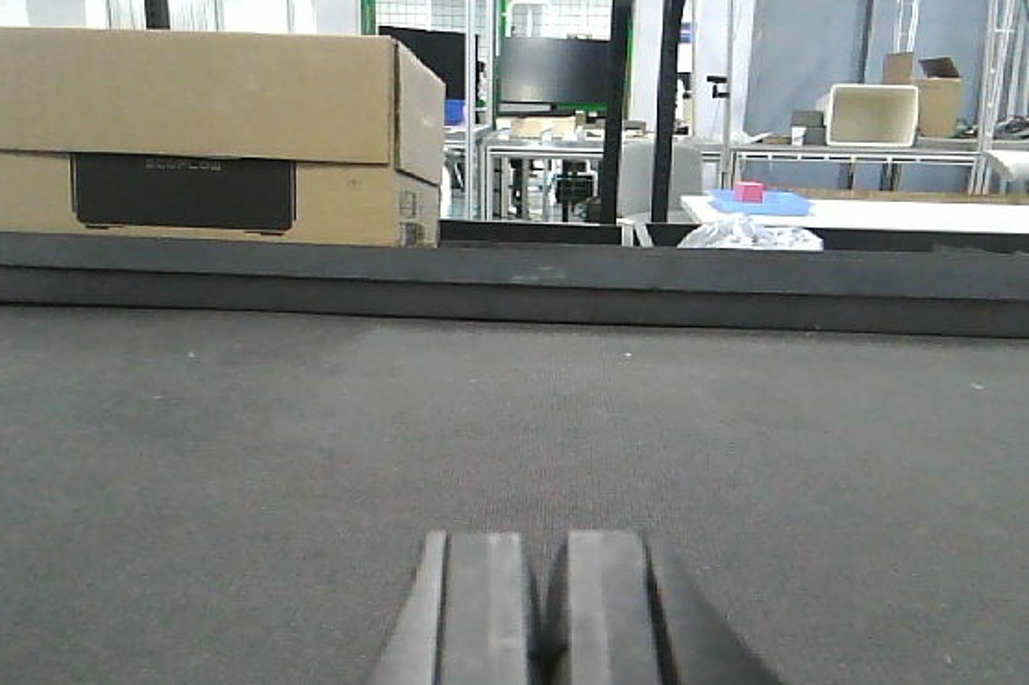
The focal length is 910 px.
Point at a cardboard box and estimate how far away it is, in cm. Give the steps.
Location: (137, 132)
Endpoints: (199, 236), (205, 34)
Apparent span = √((205 - 199)² + (236 - 34)²) = 202 px
Actual span ≈ 20.8 cm
Distance from the camera = focal length × actual span / apparent span = 910 × 20.8 / 202 = 93.7 cm
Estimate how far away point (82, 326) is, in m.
0.920
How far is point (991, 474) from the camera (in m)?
0.600
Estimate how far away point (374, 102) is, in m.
0.952
